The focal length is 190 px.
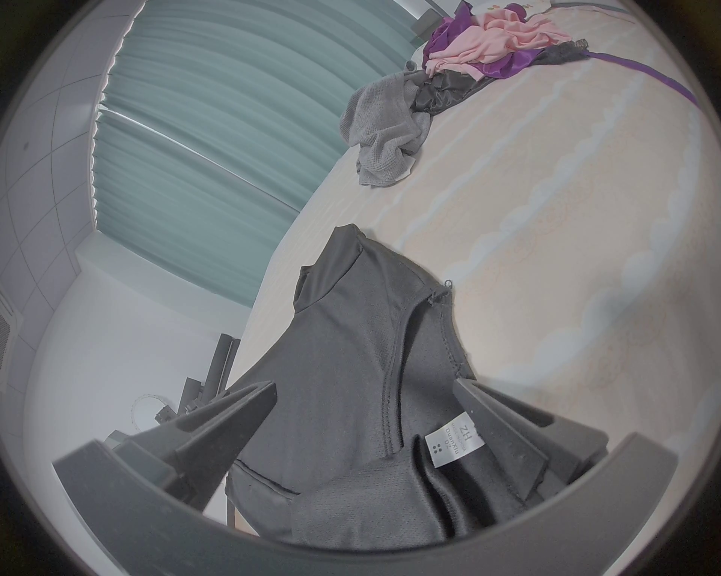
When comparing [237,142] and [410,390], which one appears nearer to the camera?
[410,390]

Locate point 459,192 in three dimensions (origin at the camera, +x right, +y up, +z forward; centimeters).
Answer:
(9.0, 8.5, 15.3)

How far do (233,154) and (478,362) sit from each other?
1.869 metres

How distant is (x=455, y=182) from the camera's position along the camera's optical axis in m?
0.162

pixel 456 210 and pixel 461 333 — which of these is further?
pixel 456 210

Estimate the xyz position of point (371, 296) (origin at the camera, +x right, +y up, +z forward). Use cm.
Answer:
(1.1, -0.8, 17.1)

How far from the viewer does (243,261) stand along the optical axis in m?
1.988

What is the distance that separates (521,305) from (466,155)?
170mm

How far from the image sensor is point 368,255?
0.659 feet

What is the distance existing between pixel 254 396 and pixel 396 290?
0.109 meters

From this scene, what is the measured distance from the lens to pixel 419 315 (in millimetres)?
121

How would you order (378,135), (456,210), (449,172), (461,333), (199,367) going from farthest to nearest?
(199,367) > (378,135) > (449,172) > (456,210) > (461,333)

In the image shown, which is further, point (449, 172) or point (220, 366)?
point (220, 366)

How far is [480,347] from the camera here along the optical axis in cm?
9.3

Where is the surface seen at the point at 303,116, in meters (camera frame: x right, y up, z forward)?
(-0.392, 1.207, 1.055)

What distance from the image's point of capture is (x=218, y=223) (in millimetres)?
1606

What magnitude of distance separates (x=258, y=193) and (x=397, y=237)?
171.8cm

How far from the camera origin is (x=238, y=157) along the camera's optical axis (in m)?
1.198

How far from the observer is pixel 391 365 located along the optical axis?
0.396ft

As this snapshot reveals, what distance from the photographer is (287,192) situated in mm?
1459

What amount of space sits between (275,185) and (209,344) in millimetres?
1932

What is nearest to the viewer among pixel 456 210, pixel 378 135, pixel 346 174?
pixel 456 210

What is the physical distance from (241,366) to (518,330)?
0.793 meters
